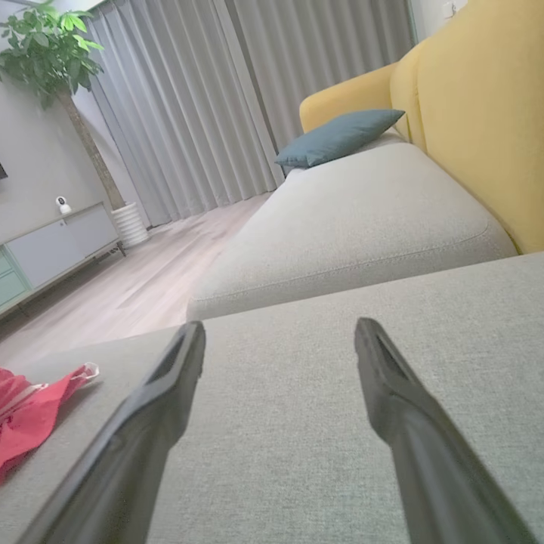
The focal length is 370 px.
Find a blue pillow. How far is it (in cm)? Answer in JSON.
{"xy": [326, 144], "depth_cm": 156.1}
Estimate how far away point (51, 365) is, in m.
0.53
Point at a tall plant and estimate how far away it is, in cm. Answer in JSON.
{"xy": [47, 65], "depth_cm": 286.6}
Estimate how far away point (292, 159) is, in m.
1.73
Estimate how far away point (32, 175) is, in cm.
290.7
